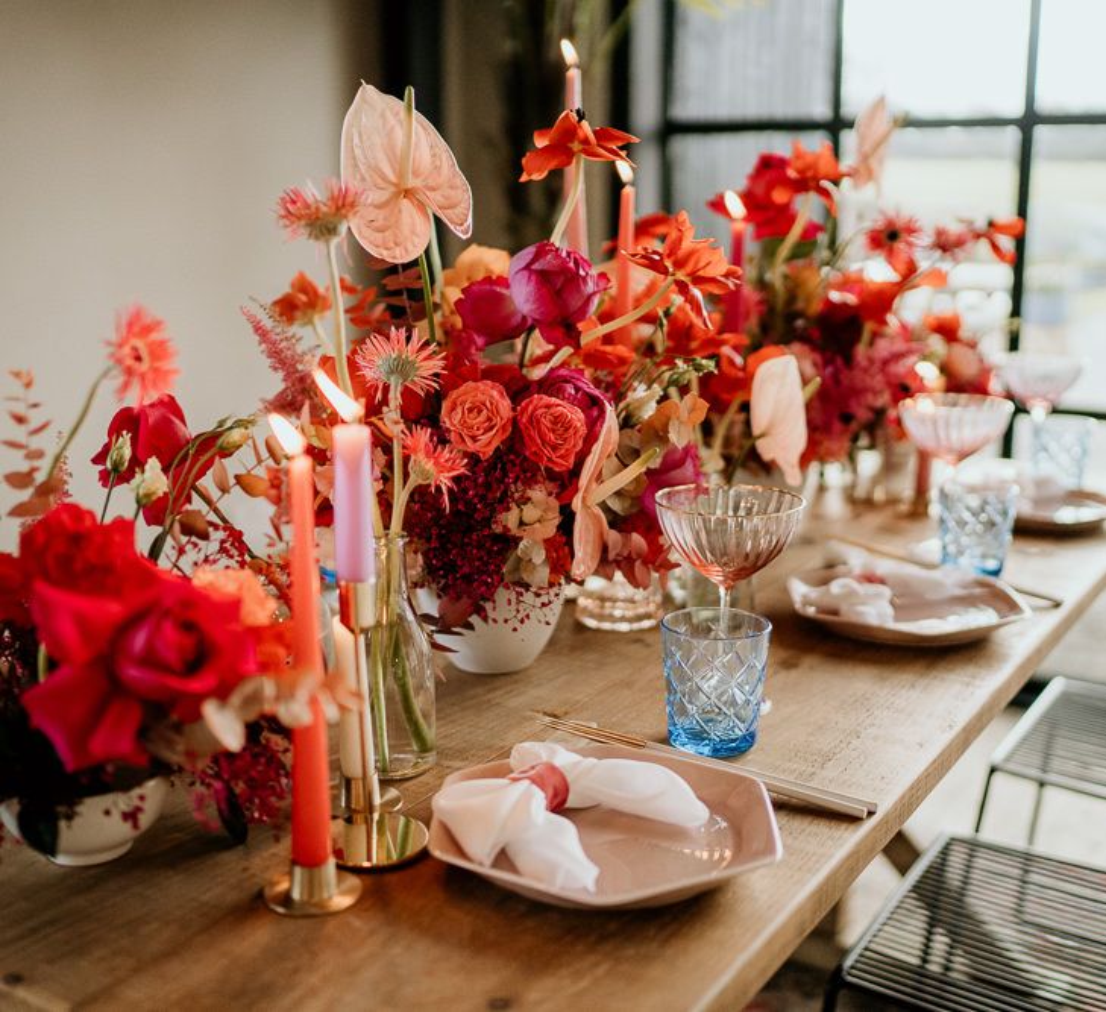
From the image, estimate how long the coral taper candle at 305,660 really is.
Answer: roughly 0.25 metres
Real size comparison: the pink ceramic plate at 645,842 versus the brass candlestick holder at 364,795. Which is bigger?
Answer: the pink ceramic plate
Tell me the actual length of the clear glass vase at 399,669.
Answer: roughly 0.16 metres
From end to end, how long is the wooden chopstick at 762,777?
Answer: roughly 0.23 metres
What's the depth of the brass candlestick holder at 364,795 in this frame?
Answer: roughly 1.20 metres
